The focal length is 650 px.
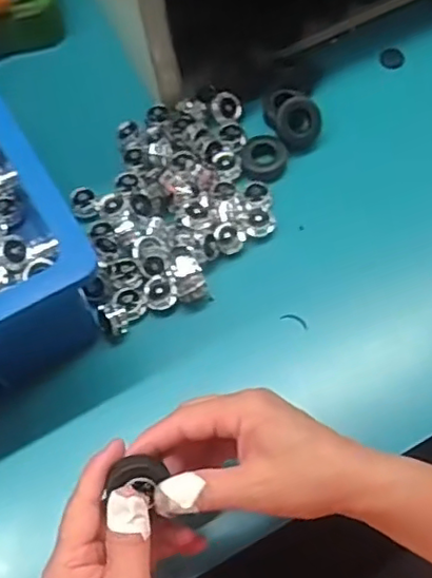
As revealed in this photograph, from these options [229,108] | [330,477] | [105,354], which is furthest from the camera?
[229,108]

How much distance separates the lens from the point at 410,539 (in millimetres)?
373

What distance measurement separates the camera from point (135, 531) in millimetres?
343

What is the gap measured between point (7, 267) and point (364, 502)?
310 millimetres

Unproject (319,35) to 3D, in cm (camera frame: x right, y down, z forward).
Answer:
(9.9, -23.3, 65.7)

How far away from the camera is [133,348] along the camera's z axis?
50.1cm

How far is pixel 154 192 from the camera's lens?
54.8 cm

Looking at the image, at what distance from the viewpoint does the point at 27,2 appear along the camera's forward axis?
25.37 inches

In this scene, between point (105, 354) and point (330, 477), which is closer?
point (330, 477)

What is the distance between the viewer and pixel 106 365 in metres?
0.502

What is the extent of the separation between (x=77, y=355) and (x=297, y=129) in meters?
0.276

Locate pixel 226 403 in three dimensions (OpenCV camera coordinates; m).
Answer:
(0.006, 0.066, 0.365)

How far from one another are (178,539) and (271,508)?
0.067 metres

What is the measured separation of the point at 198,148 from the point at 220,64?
0.348 ft

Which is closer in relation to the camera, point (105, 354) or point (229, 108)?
point (105, 354)

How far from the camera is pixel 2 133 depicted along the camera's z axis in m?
0.456

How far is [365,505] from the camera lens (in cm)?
34.8

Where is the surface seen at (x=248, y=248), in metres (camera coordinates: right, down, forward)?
(0.026, -0.030, 0.535)

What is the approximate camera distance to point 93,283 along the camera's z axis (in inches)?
19.98

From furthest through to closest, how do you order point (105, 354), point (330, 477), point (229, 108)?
point (229, 108) > point (105, 354) > point (330, 477)

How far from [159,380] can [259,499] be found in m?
0.183

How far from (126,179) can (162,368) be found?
0.162 meters
